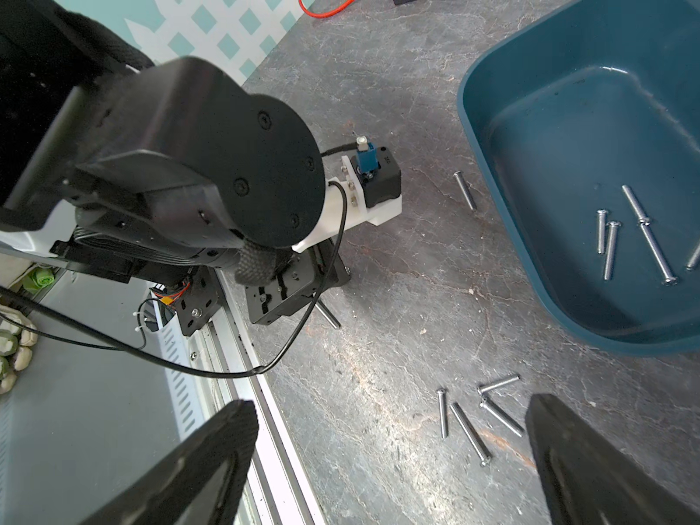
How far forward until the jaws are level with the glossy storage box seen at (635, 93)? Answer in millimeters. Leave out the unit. 227
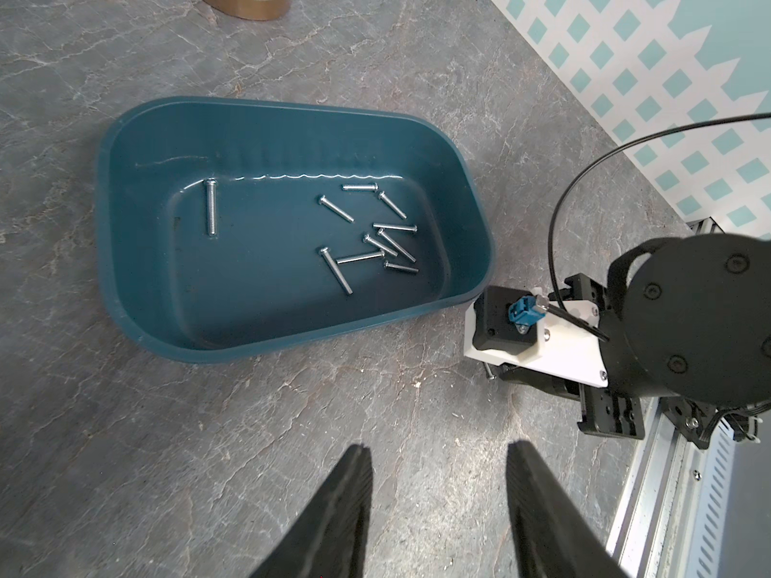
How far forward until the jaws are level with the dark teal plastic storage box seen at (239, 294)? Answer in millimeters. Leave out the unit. 143
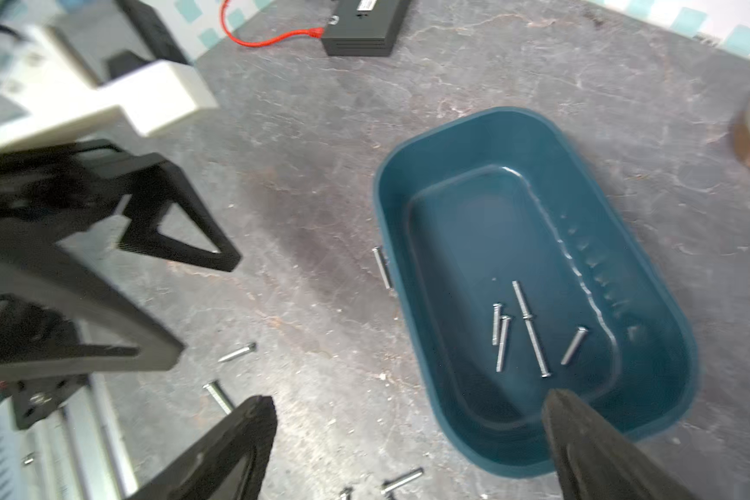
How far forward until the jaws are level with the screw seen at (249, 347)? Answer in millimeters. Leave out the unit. 152
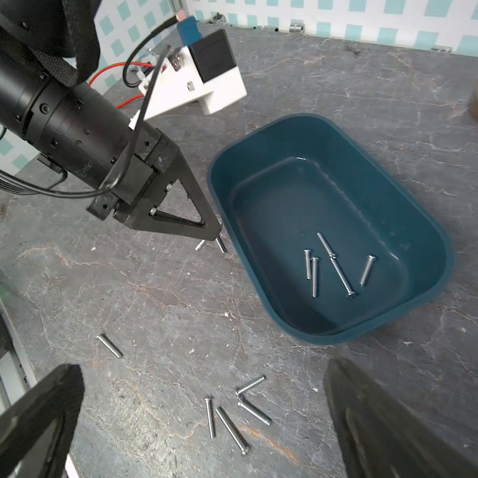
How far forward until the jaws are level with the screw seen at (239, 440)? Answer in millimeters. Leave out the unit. 80
